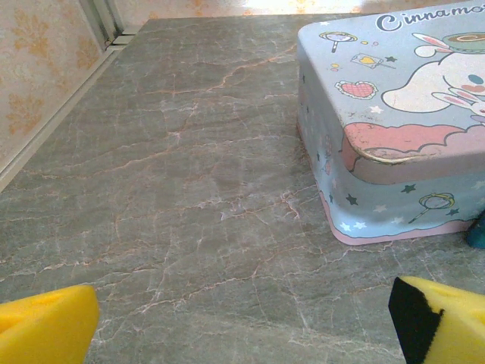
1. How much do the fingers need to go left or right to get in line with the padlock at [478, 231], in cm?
About 12.8 cm to the right.
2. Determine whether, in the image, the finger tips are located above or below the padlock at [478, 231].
The finger tips appear below the padlock at [478, 231] in the image.
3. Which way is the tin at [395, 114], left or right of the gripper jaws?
Should be right.
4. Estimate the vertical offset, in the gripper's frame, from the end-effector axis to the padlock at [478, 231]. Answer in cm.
Go 2.2 cm down.
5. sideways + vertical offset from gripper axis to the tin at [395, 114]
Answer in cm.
Move the gripper 6.8 cm to the right and 4.2 cm up.
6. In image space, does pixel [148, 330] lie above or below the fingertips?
In the photo, pixel [148, 330] is below the fingertips.
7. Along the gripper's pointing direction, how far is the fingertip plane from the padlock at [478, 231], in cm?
Looks like 6.6 cm.
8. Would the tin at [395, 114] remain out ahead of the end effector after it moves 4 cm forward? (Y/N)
Y.
